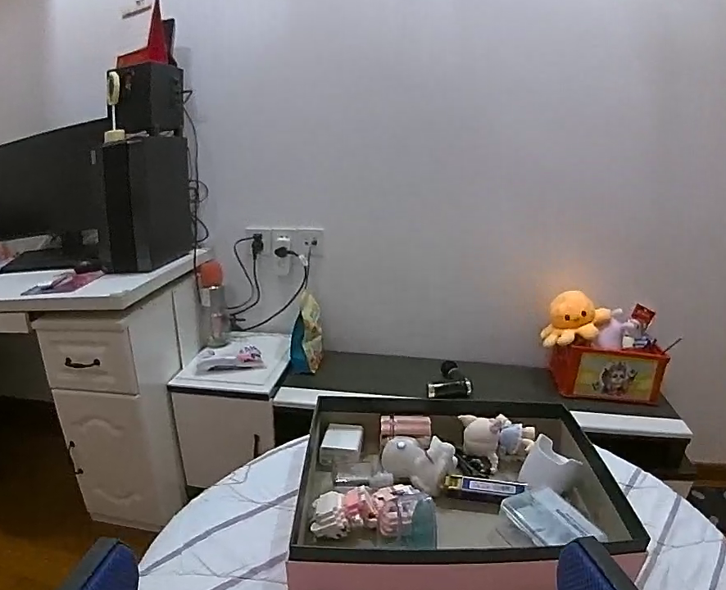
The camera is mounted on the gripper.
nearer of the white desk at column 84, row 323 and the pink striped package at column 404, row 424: The pink striped package
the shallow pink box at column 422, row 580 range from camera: 31.5 centimetres
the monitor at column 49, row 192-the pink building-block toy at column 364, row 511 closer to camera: The pink building-block toy
